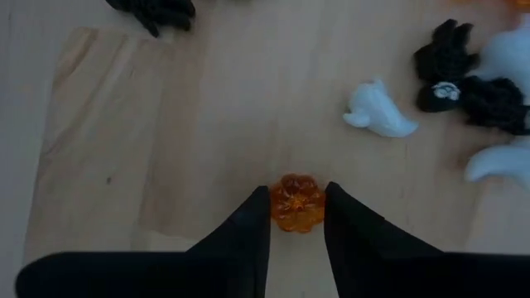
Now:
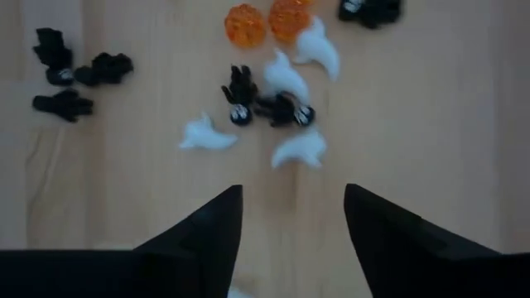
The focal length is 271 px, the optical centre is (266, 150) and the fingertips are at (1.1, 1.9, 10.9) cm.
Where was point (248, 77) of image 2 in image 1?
[464, 44]
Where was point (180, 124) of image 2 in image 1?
[339, 85]
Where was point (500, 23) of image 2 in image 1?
out of view
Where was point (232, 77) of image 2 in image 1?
[437, 37]
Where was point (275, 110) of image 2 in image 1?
[488, 102]
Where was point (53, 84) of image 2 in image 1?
out of view
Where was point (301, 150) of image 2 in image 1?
[520, 167]
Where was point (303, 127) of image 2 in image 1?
[512, 137]
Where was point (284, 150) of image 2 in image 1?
[493, 162]
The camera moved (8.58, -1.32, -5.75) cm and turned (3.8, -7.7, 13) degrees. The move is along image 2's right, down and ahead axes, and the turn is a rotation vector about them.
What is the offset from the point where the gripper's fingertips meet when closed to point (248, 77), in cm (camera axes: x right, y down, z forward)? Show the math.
In image 1: (464, 44)
Lens distortion: small
Without the rotation = (464, 44) rotated by (-3.8, 7.7, -13) degrees = (488, 5)
Parallax in x = 488 − 248 = 240 px
Pixels from centre = 488 − 266 = 222 px
Depth = (focal length × move right − pixels from centre × move ahead) / parallax = (271 × 8.58 − 222 × (-5.75)) / 240 = (2325.18 − (-1276.5)) / 240 = 3601.68 / 240 = 15.0 cm
Right of the camera = (x − centre x) × depth / focal length = (248 − 266) × 15.0 / 271 = -1.0 cm
Down from the camera = (y − centre y) × depth / focal length = (77 − 150) × 15.0 / 271 = -4.0 cm
Offset = (right, down, depth) − fingertips = (-1.0, -4.0, 15.0) − (1.1, 1.9, 10.9) = (-2.1, -5.9, 4.1) cm
Is that point where the fingertips would close? no
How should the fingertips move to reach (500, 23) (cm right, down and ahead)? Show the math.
In image 1: out of view, so can't triangulate
Depth by eye ≈ 14.7 cm
Right of the camera ≈ 12.9 cm
Down from the camera ≈ -7.0 cm
Offset = (right, down, depth) − fingertips = (12.9, -7.0, 14.7) − (1.1, 1.9, 10.9) = (11.8, -8.9, 3.8) cm
Is that point where the fingertips would close? no
